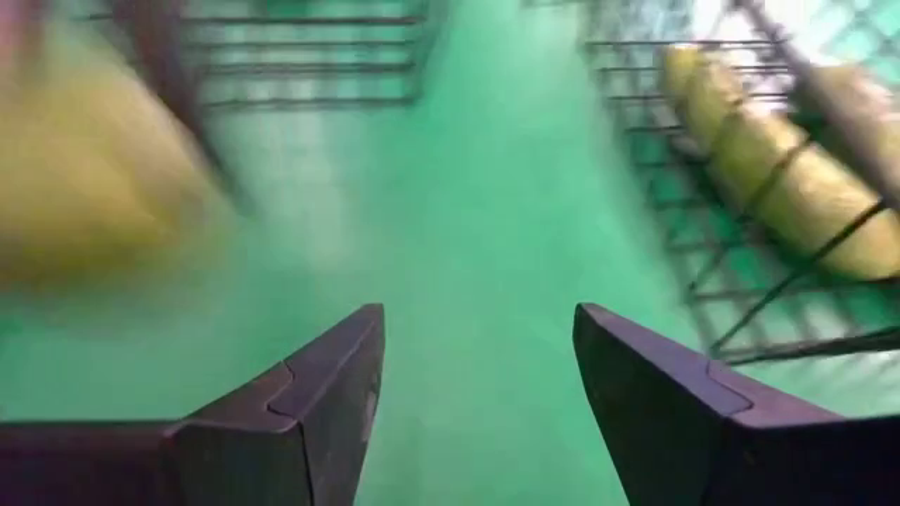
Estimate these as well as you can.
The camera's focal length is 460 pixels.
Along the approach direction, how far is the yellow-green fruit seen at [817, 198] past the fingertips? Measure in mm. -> 123 mm
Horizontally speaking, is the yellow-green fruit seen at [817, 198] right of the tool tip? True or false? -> true
